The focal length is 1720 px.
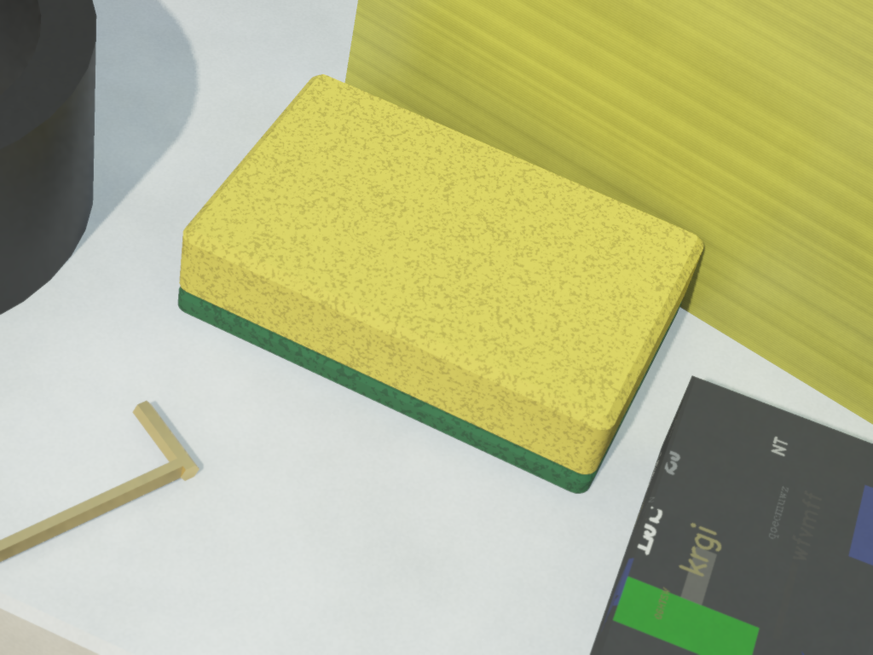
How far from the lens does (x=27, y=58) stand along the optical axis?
38.7 cm

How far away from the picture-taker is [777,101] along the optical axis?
1.162 feet

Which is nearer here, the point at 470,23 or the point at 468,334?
the point at 468,334

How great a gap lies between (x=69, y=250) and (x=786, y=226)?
6.21 inches

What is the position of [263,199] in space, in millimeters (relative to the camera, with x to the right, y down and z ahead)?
(-37, -27, 370)

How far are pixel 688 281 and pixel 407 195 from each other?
0.217ft

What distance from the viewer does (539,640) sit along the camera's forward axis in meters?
0.338

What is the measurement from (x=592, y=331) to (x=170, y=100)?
0.425 feet

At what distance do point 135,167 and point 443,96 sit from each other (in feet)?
0.246

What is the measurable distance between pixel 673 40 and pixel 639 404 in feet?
0.264

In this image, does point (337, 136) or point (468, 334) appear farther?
point (337, 136)

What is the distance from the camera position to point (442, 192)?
1.247 feet

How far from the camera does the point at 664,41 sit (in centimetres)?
36.3

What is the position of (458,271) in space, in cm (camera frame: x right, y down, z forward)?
(0.5, -1.2, 36.5)

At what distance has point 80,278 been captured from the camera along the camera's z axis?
1.246 ft

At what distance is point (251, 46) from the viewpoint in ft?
1.447

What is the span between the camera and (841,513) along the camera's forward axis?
0.337 metres

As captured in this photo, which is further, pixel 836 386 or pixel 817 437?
pixel 836 386

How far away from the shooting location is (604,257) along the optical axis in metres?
0.375

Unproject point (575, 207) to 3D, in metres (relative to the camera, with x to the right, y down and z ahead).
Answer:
(0.031, -0.027, 0.384)

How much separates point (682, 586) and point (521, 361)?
0.059m
